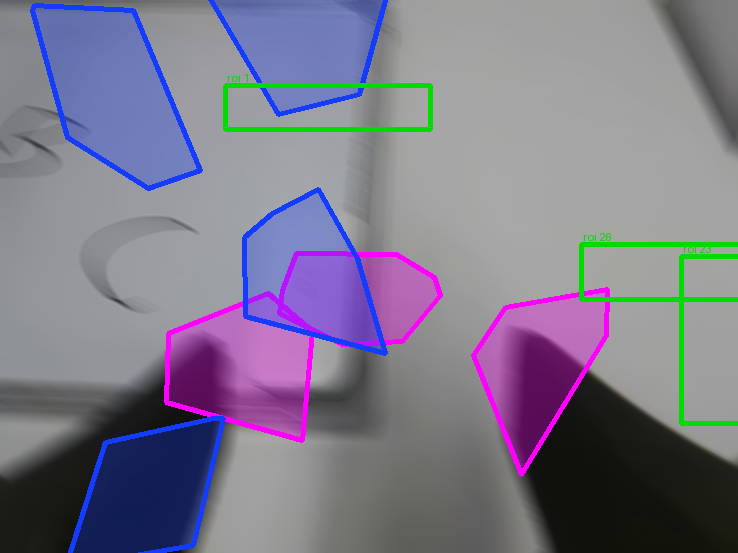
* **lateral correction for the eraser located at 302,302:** left
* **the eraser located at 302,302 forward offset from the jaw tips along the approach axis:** 22.9 centimeters
